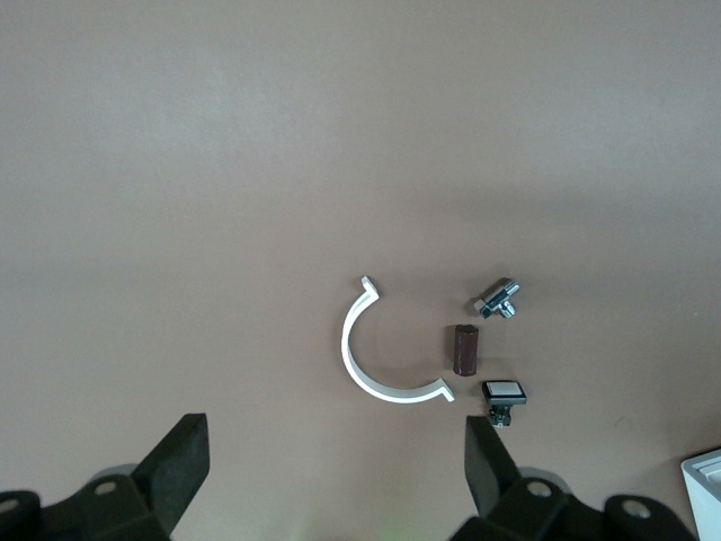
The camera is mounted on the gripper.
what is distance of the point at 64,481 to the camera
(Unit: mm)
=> I'd estimate 633 mm.
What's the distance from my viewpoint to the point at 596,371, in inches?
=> Roughly 23.0 in from the viewpoint.
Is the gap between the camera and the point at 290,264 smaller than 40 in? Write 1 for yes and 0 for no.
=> 1
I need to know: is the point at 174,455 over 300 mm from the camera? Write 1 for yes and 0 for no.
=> 0
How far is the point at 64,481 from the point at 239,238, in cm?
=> Straight line: 45.9 cm.
